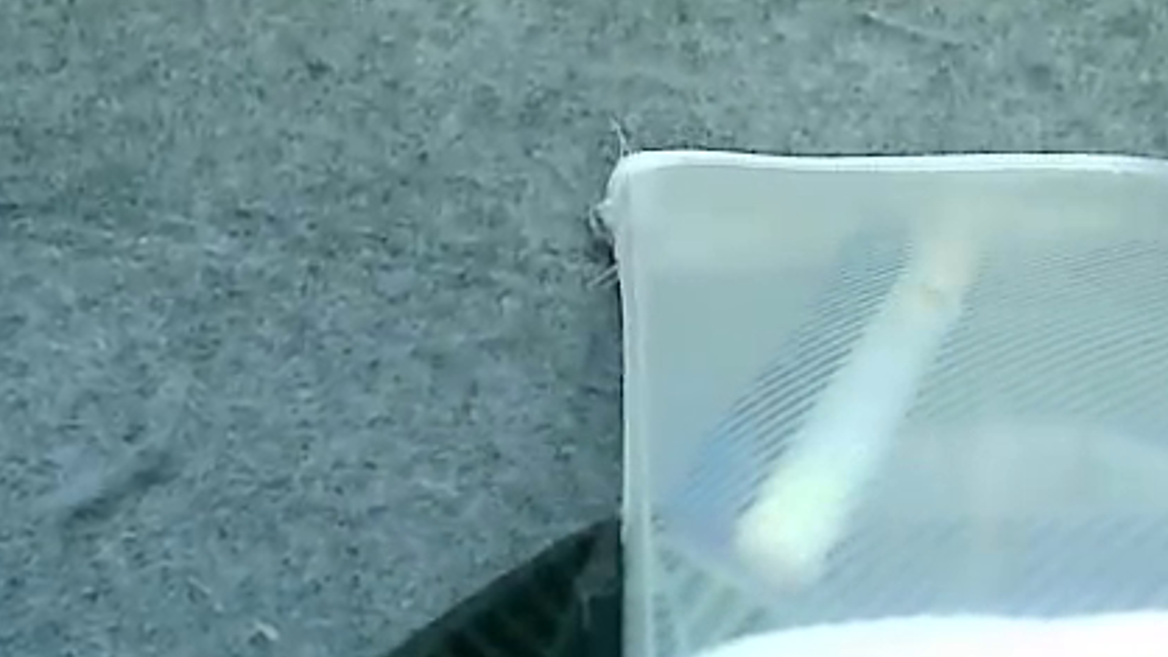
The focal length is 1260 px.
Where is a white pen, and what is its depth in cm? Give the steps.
Position in the image: (859, 417)
Endpoints: (830, 376), (901, 421)
Apparent size = √((901 − 830)² + (421 − 376)²) = 84 px
Physical size ≈ 1.7 cm
Depth = focal length × physical size / apparent size = 1260 × 1.7 / 84 = 25.5 cm
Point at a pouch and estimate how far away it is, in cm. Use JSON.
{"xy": [1110, 431], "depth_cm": 25.5}
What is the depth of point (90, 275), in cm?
28.0
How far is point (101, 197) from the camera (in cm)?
28.1
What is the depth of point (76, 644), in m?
0.28
